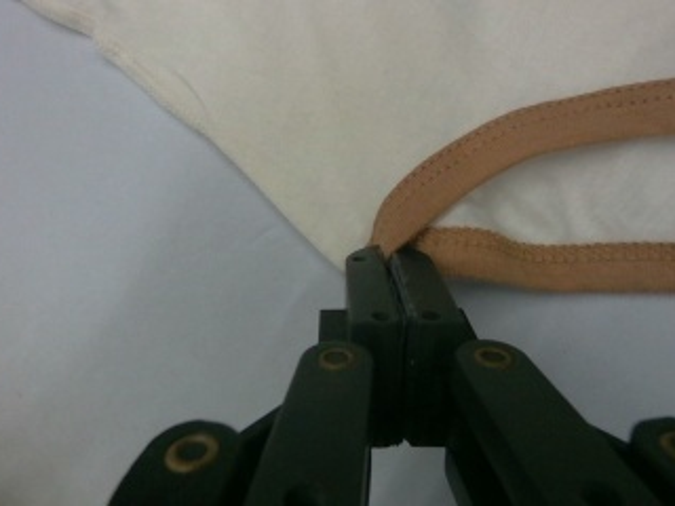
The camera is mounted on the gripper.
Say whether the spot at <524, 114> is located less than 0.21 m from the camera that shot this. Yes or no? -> Yes
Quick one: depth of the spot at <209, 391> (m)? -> It's roughly 0.121 m from the lens.
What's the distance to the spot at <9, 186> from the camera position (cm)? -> 15.0 cm from the camera.
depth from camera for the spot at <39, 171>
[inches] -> Close to 5.8 in.
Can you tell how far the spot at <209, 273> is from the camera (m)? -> Somewhere near 0.126 m.
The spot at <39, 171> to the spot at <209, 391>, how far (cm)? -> They're about 9.1 cm apart.
